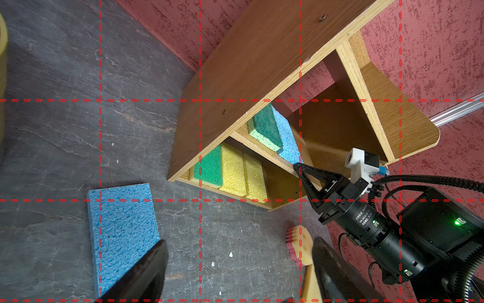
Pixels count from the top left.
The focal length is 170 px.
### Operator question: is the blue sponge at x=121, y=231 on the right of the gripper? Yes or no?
No.

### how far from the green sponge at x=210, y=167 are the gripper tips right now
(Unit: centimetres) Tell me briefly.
The fingertips are 27.5 cm from the green sponge at x=210, y=167.

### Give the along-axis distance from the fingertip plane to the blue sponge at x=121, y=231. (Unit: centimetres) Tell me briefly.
Roughly 9.9 cm.

